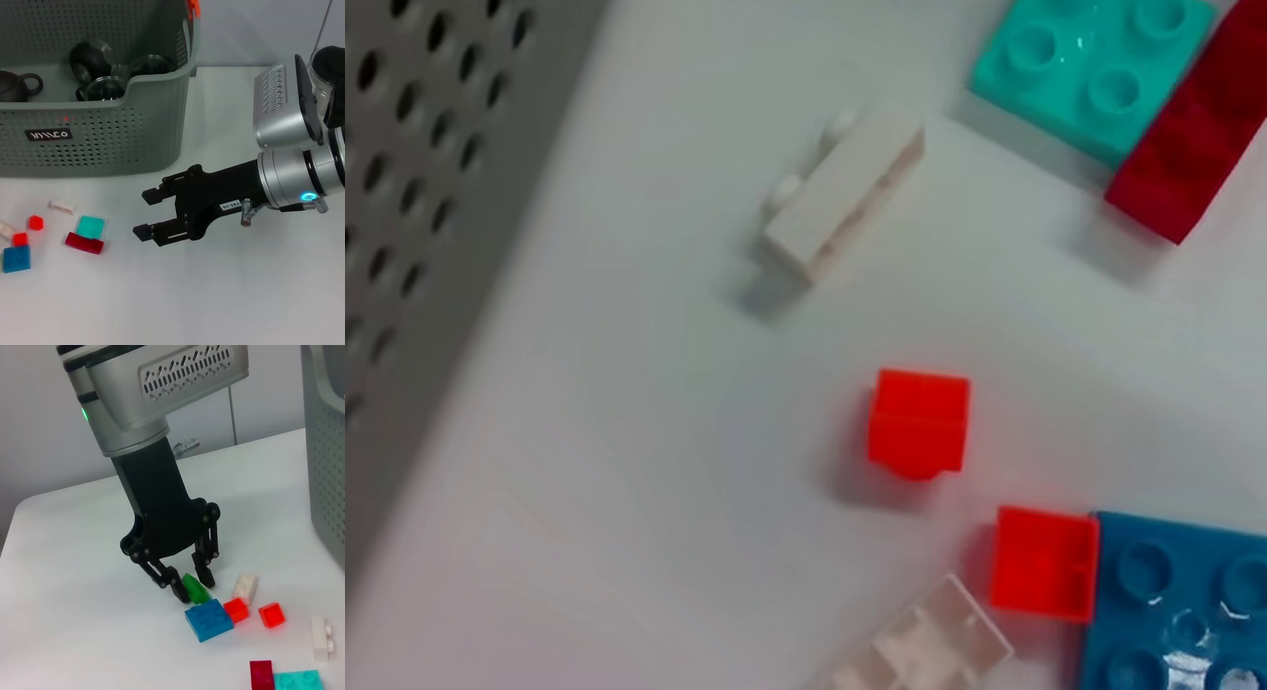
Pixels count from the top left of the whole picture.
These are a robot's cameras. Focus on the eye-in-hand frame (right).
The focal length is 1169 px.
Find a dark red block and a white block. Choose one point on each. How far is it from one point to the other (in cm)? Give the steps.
Dark red block: pixel (1222, 104), depth ≈ 19.9 cm
White block: pixel (848, 199), depth ≈ 19.4 cm
Difference across the image ≈ 6.5 cm
Depth difference = 19.9 - 19.4 = 0.5 cm
Straight-line distance = √(difference across the image² + depth difference²) = √(6.5² + 0.5²) = 6.5 cm
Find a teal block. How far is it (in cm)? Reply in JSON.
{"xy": [1092, 46], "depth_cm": 20.1}
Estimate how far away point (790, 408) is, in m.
0.201
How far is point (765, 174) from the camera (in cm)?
21.0
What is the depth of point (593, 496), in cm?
20.0
